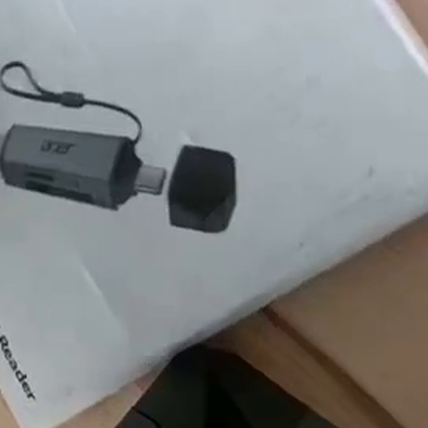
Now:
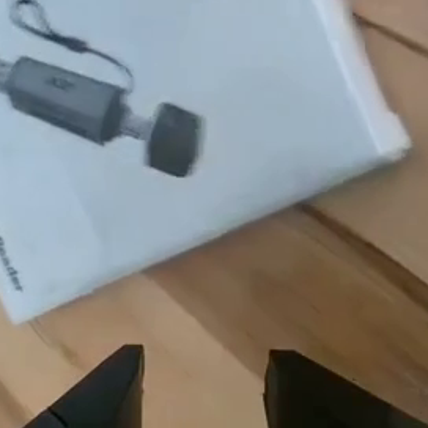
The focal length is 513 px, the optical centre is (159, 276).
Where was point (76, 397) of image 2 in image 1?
on the gripper
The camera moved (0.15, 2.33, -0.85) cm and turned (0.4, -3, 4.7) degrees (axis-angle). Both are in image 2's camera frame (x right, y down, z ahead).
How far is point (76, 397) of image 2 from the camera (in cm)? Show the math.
Same point in image 1: it moves with the camera, so can't triangulate
Depth by eye ≈ 7.9 cm
